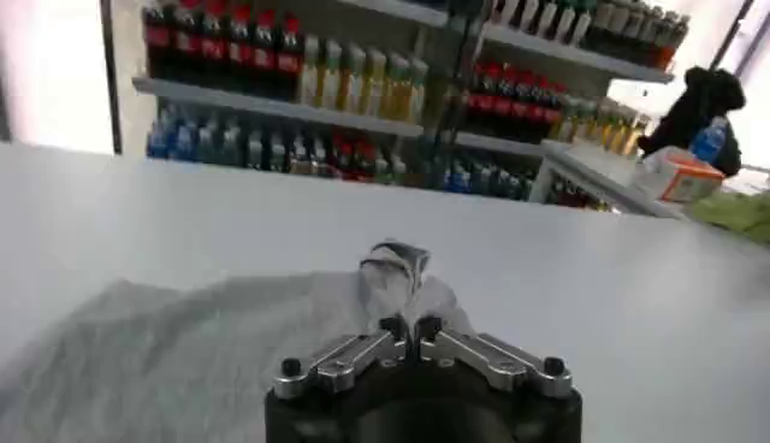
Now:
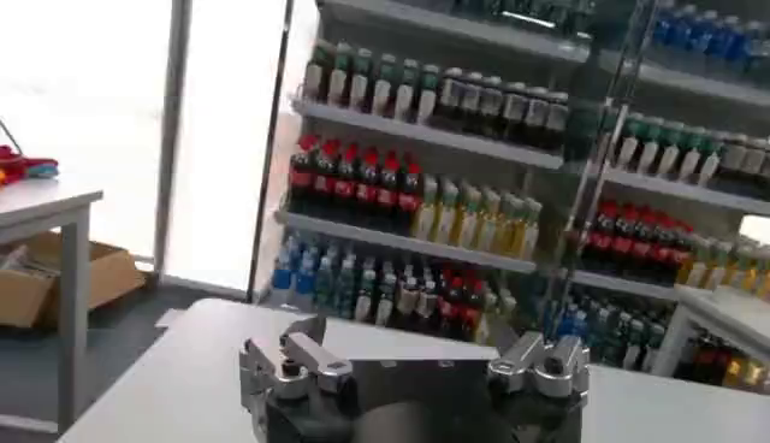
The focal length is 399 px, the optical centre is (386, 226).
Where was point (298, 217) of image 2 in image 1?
[164, 83]
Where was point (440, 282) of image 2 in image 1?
[331, 151]
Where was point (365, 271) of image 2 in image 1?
[250, 143]
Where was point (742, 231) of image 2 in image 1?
[609, 93]
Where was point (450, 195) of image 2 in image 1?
[334, 56]
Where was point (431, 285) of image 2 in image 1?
[321, 155]
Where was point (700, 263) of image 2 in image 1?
[568, 120]
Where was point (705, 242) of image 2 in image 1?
[573, 101]
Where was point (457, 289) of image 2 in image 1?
[348, 157]
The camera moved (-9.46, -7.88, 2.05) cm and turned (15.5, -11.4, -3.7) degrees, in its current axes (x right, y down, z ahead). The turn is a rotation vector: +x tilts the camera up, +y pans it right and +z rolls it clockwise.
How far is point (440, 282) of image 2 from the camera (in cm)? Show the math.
Same point in image 1: (331, 151)
Lens distortion: small
With the camera's turn undone = (331, 151) rotated by (-15.5, 11.4, 3.7) degrees = (413, 260)
Parallax in x = 413 - 440 = -27 px
Pixels from centre = 413 - 386 = 27 px
Depth = (focal length · move right - pixels from centre · move ahead) / parallax = (399 · (-9.46) - 27 · 2.05) / (-27) = (-3774.54 - 55.35) / (-27) = -3829.89 / (-27) = 141.8 cm
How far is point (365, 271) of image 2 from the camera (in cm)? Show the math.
Same point in image 1: (250, 143)
Lens distortion: small
With the camera's turn undone = (250, 143) rotated by (-15.5, 11.4, 3.7) degrees = (338, 248)
Parallax in x = 338 - 365 = -27 px
Pixels from centre = 338 - 386 = -48 px
Depth = (focal length · move right - pixels from centre · move ahead) / parallax = (399 · (-9.46) - (-48) · 2.05) / (-27) = (-3774.54 - (-98.4)) / (-27) = -3676.14 / (-27) = 136.2 cm
